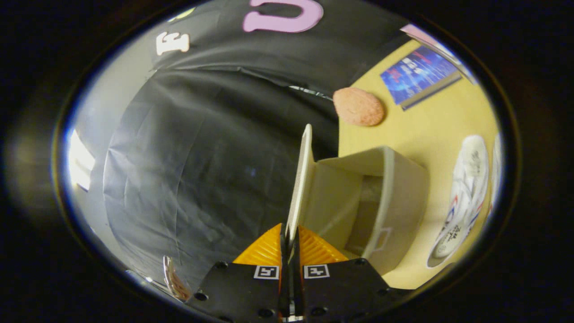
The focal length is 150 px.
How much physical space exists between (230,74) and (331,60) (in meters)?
0.533

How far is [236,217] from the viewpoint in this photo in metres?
0.540

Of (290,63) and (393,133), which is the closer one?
(393,133)

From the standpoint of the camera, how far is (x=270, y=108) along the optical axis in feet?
2.126

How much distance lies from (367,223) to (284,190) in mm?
370

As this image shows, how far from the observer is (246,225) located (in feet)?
1.789

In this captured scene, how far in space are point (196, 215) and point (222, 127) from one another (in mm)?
449

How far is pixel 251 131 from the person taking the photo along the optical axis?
1.990 ft

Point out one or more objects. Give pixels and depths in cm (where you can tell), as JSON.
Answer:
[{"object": "blue printed sheet", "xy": [419, 73]}, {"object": "storage box", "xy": [381, 202]}, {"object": "dark cloth wall", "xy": [202, 156], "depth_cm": 54.0}, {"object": "yellow table", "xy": [430, 130]}, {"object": "white shoe", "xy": [466, 198]}]

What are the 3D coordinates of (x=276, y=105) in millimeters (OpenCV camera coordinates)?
(-68, -344, 650)

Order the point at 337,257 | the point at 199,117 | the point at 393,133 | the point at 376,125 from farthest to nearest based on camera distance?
1. the point at 199,117
2. the point at 376,125
3. the point at 393,133
4. the point at 337,257

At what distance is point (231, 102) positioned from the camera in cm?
61.0

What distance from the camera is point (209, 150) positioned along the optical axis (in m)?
0.553

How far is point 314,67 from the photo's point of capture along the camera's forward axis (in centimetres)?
53.9

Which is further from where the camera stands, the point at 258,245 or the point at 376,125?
the point at 376,125

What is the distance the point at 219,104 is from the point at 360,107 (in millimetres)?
613

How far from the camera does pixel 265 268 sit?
61mm

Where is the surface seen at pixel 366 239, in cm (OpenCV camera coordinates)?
(20.1, 22.0, 30.7)
